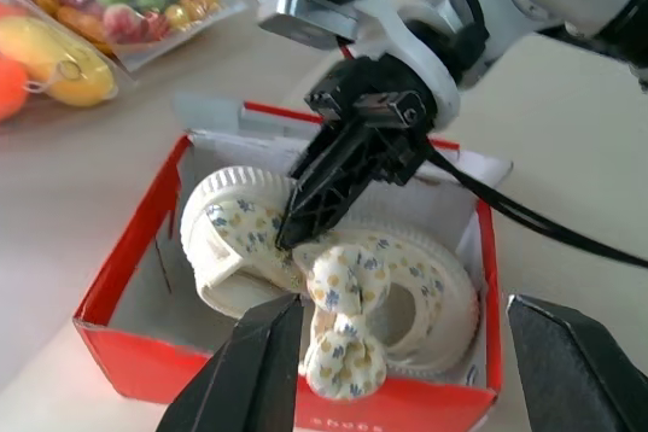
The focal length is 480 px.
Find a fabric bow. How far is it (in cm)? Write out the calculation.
Location: (348, 281)
Opposite edges: (343, 398), (350, 245)
Span in the image = sqrt((350 - 343)^2 + (398 - 245)^2) = 153 px
Actual span ≈ 6.3 cm
Distance = focal length * actual span / span in the image = 480 * 6.3 / 153 = 19.8 cm
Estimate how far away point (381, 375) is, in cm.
18.7
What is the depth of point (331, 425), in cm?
23.7
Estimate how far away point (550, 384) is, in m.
0.082
